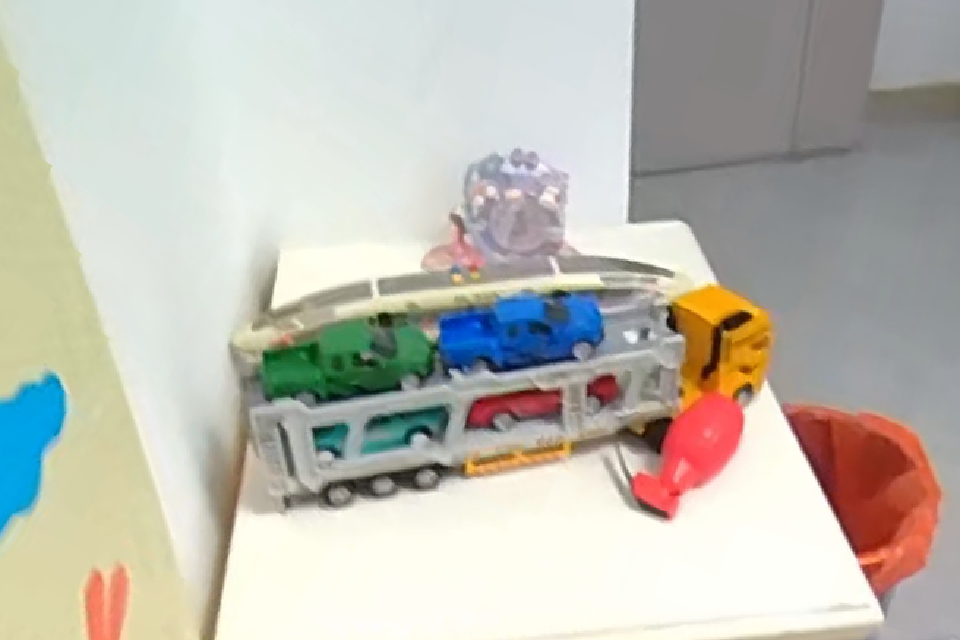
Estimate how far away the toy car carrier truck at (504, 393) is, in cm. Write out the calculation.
Edges: (237, 357), (768, 370)
Physical span ≈ 36.0 cm
Apparent span = sqrt((768 - 237)^2 + (370 - 357)^2) = 531 px
Focal length ≈ 1050 px
Depth = focal length * physical span / apparent span = 1050 * 36.0 / 531 = 71.2 cm
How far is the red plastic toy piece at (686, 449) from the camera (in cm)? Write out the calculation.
Edges: (732, 398), (649, 511)
Physical span ≈ 9.4 cm
Apparent span = sqrt((732 - 649)^2 + (511 - 398)^2) = 140 px
Depth = focal length * physical span / apparent span = 1050 * 9.4 / 140 = 70.5 cm
